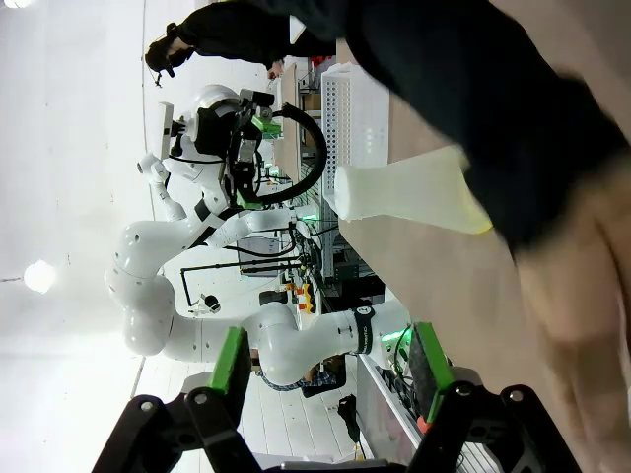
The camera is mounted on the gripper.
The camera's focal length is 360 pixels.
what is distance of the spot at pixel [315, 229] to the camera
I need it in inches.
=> 78
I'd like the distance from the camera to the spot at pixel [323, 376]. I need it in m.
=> 2.69
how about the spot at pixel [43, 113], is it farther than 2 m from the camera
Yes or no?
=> Yes.
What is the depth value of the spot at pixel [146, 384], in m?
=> 3.44
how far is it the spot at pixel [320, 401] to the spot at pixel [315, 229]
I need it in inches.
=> 87
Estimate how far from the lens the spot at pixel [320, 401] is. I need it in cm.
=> 338
